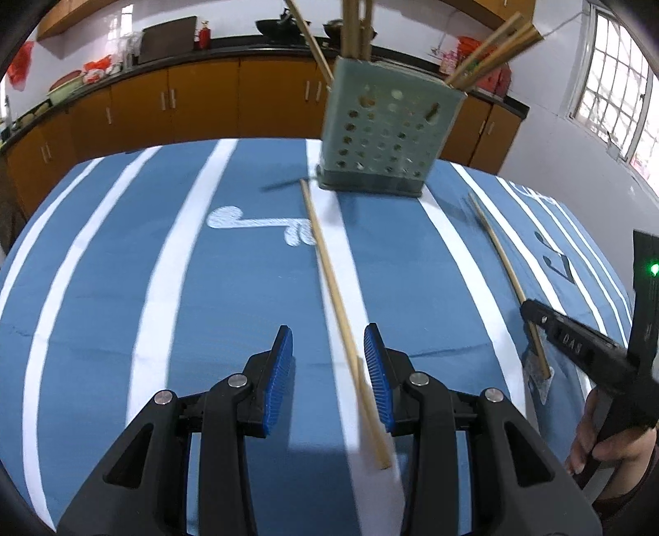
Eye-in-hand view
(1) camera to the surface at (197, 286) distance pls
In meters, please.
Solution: 0.169 meters
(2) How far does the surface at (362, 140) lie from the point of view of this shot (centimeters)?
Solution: 23.5 centimeters
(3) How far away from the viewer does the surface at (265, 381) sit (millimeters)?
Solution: 78 millimeters
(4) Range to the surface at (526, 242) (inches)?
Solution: 11.4 inches
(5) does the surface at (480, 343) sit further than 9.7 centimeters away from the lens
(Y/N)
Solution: Y
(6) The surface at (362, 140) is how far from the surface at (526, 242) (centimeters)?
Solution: 27.9 centimeters
